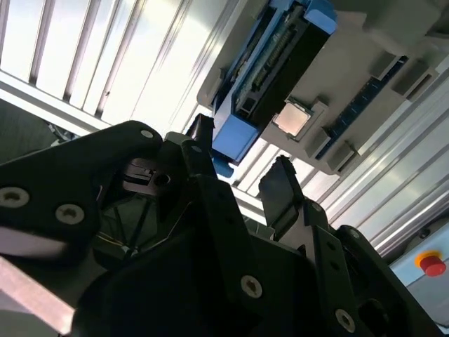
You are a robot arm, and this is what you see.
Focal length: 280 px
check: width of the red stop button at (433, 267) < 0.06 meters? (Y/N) Y.
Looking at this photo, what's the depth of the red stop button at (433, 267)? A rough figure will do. I'd estimate 39 centimeters.
